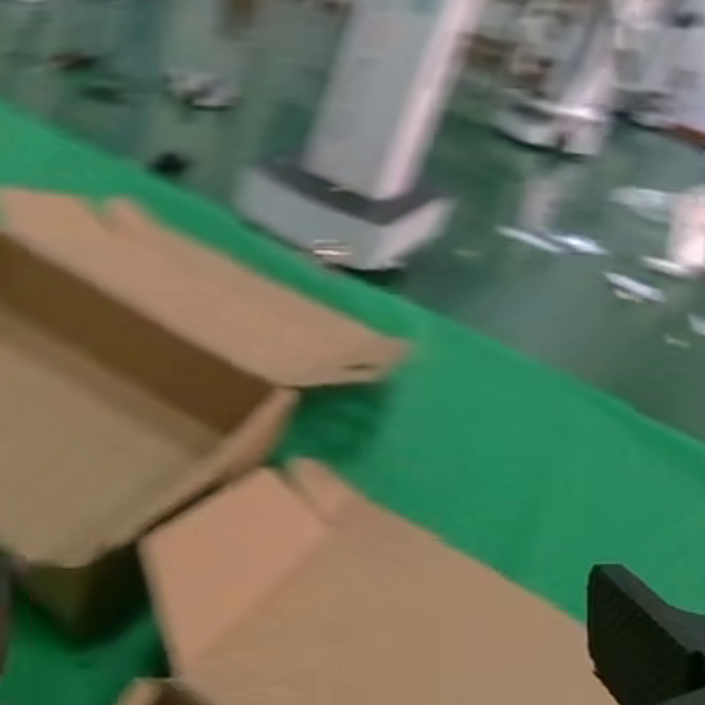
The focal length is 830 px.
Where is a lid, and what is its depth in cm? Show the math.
Location: (238, 314)
Opposite edges: (0, 189), (372, 380)
Apparent size = sqrt((372 - 0)^2 + (380 - 189)^2) = 418 px
Actual size ≈ 31.5 cm
Depth = focal length * actual size / apparent size = 830 * 31.5 / 418 = 62.5 cm
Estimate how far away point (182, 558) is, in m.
0.344
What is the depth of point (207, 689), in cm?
29.9
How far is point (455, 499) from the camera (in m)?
0.526
